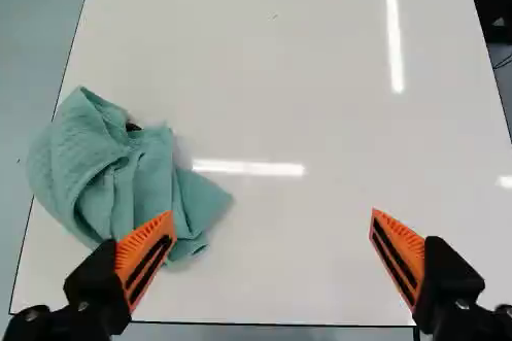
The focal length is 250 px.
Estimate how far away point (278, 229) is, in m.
0.278
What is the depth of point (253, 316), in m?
0.258
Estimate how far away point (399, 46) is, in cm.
34.8
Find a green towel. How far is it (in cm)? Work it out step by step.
Location: (102, 177)
Endpoints: (85, 242), (167, 126)
Apparent size = sqrt((167 - 85)^2 + (242 - 126)^2) = 142 px
True size ≈ 14.2 cm
Distance from the camera = focal length * true size / apparent size = 250 * 14.2 / 142 = 25.0 cm
